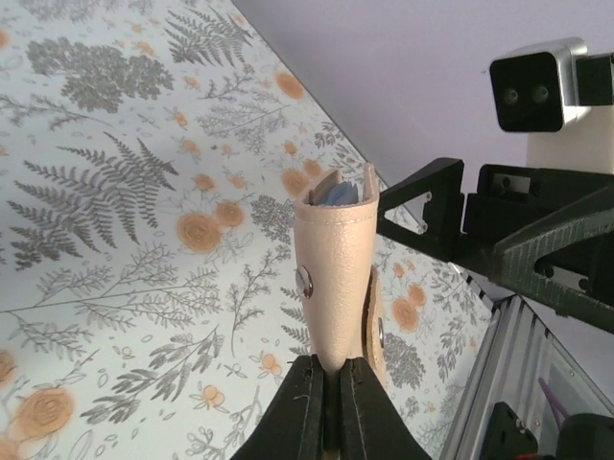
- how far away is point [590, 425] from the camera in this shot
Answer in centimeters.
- 34.5 cm
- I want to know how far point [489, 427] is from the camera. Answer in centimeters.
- 45.1 cm
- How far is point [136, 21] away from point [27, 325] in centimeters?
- 35.3 cm
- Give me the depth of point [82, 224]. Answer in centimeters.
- 32.3 cm
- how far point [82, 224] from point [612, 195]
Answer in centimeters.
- 33.6 cm
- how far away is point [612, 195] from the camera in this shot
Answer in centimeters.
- 15.6 cm
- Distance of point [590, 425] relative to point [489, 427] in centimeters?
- 12.5 cm
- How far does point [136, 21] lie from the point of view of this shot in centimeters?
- 46.8 cm
